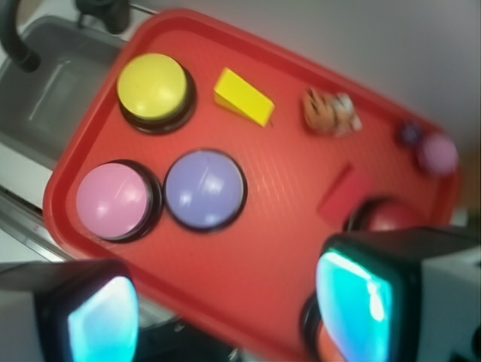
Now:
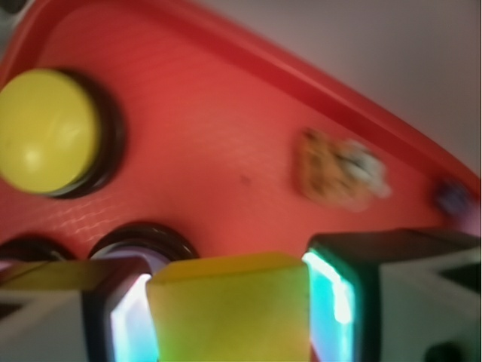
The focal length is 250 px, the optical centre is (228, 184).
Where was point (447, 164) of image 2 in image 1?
[398, 111]
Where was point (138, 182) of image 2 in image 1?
[203, 126]
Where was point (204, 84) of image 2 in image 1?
[245, 71]
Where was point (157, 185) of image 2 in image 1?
[215, 128]
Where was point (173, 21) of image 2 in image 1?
[228, 38]
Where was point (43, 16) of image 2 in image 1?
[152, 32]
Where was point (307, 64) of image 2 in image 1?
[303, 58]
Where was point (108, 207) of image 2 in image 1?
[182, 142]
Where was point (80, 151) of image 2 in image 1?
[178, 94]
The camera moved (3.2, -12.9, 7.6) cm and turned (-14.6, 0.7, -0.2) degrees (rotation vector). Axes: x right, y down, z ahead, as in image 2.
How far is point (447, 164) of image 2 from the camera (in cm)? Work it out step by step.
Same point in image 1: (398, 111)
Lens distortion: too large to triangulate
Depth by eye ≈ 15.9 cm
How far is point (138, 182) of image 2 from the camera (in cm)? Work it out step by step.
Same point in image 1: (203, 126)
Lens distortion: small
With the camera's turn undone = (203, 126) rotated by (14.6, -0.7, 0.2) degrees = (198, 53)
Parallax in y = 53 - 182 = -129 px
Pixels from centre = 53 - 184 = -131 px
Depth = (focal length * move down - pixels from centre * move ahead) / parallax = (250 * (-12.9) - (-131) * 7.6) / (-129) = (-3225 - (-995.6)) / (-129) = -2229.4 / (-129) = 17.3 cm
